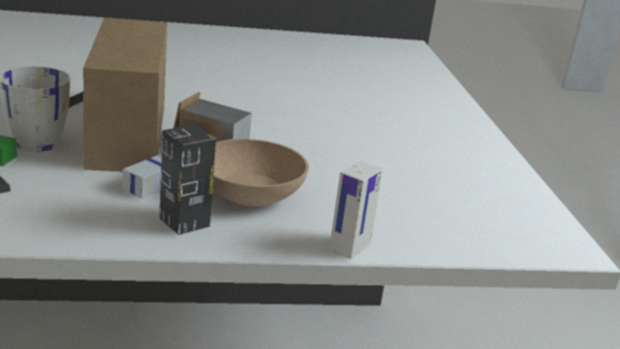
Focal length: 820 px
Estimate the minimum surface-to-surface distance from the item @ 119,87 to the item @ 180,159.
0.113 meters
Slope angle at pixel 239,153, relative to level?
61°
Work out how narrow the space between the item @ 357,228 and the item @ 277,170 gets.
0.084 meters
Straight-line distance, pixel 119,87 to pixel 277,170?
0.244 meters
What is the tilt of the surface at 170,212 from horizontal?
90°
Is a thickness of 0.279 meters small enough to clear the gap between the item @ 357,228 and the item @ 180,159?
nope
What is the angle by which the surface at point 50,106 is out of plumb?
5°
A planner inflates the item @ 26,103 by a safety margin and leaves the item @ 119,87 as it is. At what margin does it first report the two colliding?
0.029 meters
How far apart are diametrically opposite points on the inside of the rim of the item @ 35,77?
0.091 meters
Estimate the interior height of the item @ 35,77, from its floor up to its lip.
0.098 meters
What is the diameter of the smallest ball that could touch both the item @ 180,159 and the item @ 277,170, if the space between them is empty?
0.024 meters
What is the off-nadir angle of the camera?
64°
